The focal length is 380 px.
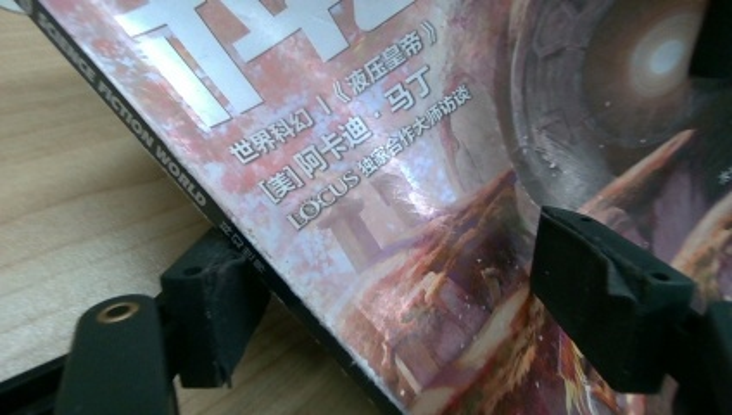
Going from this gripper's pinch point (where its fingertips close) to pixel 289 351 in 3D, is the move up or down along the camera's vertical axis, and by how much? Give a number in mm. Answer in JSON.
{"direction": "down", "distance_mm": 31}

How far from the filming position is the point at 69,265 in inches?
3.66

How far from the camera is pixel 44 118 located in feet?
0.36

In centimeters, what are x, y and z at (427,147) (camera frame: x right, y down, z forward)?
(1.4, -1.4, 8.9)

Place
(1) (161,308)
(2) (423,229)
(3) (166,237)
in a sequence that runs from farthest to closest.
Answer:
1. (3) (166,237)
2. (2) (423,229)
3. (1) (161,308)

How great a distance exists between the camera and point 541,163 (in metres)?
0.10

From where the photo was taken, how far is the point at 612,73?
9.9 centimetres

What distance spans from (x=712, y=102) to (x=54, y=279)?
0.18m

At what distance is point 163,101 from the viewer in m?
0.07

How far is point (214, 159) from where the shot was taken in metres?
0.07

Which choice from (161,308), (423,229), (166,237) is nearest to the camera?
(161,308)

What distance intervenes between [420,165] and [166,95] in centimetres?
5.3

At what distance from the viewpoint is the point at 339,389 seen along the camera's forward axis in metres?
0.10

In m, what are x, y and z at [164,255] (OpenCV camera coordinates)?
(-0.055, 0.013, 0.102)

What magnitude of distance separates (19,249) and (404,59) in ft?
0.34

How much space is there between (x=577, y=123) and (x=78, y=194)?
0.14 metres

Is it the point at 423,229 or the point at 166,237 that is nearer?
the point at 423,229

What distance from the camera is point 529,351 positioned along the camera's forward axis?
0.09m

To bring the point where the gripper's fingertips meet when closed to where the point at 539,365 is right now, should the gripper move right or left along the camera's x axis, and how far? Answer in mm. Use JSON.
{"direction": "right", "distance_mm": 31}

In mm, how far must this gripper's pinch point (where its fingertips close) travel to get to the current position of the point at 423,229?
29

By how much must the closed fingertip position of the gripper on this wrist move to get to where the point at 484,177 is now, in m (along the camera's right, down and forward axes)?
(0.019, -0.015, -0.022)

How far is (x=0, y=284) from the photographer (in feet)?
0.28

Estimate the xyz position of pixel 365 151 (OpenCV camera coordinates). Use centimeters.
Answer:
(0.0, -1.3, 8.3)

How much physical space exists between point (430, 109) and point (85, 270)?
0.318 ft

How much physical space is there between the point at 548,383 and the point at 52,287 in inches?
4.70

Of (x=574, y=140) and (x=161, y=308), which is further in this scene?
(x=574, y=140)

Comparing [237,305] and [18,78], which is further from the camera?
[18,78]
